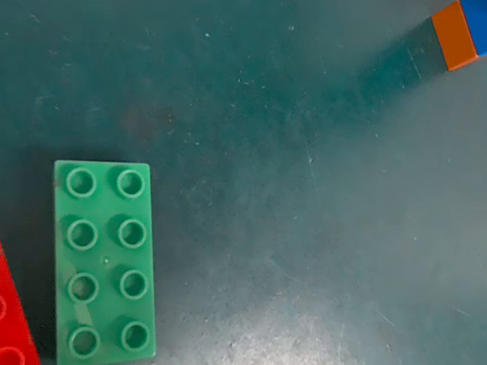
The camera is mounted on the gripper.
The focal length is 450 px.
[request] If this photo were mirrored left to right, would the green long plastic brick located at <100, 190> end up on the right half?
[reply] Yes.
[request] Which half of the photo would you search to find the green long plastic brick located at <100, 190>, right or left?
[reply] Left.
